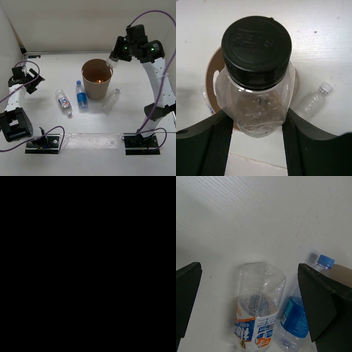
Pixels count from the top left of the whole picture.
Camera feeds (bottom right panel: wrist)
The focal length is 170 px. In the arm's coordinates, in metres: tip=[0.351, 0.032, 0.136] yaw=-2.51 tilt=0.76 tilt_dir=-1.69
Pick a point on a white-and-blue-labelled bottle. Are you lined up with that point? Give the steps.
White-and-blue-labelled bottle: at (257, 307)
Going straight down, the gripper lands at: (203, 233)
Offset right in the picture: about 0.055 m
Offset up in the picture: about -0.116 m
Picture right, in the arm's axes = (cos(yaw), sin(yaw)) = (cos(-2.51), sin(-2.51)) = (-0.807, -0.590)
Picture up, in the arm's axes = (-sin(yaw), cos(yaw)) = (0.590, -0.807)
Move = offset right * picture right + offset up * picture up = 0.055 * (-0.807, -0.590) + (-0.116) * (0.590, -0.807) = (-0.113, 0.061) m
Target = tip + move = (0.351, 0.032) + (-0.113, 0.061) = (0.238, 0.093) m
Distance to move = sqrt((-0.113)^2 + 0.061^2) = 0.128 m
Lined up (within 0.02 m)? 0.128 >= 0.02, so no
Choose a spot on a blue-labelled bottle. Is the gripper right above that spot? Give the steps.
Blue-labelled bottle: at (298, 314)
Going straight down, the gripper lands at: (203, 233)
Offset right in the picture: about 0.163 m
Offset up in the picture: about -0.190 m
Picture right, in the arm's axes = (cos(yaw), sin(yaw)) = (cos(-2.51), sin(-2.51)) = (-0.807, -0.590)
Picture up, in the arm's axes = (-sin(yaw), cos(yaw)) = (0.590, -0.807)
Move = offset right * picture right + offset up * picture up = 0.163 * (-0.807, -0.590) + (-0.190) * (0.590, -0.807) = (-0.244, 0.057) m
Target = tip + move = (0.351, 0.032) + (-0.244, 0.057) = (0.107, 0.089) m
Distance to move = sqrt((-0.244)^2 + 0.057^2) = 0.251 m
Lined up (within 0.02 m)? 0.251 >= 0.02, so no
